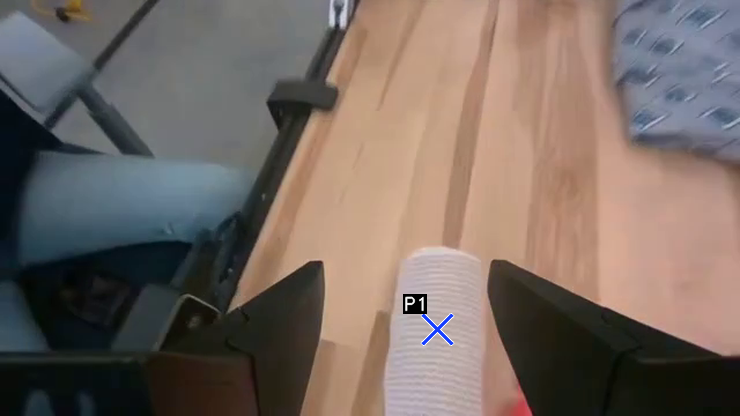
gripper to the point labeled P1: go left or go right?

Right

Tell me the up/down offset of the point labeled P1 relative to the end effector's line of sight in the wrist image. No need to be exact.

8 centimetres down

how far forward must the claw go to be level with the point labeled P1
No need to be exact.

7 centimetres

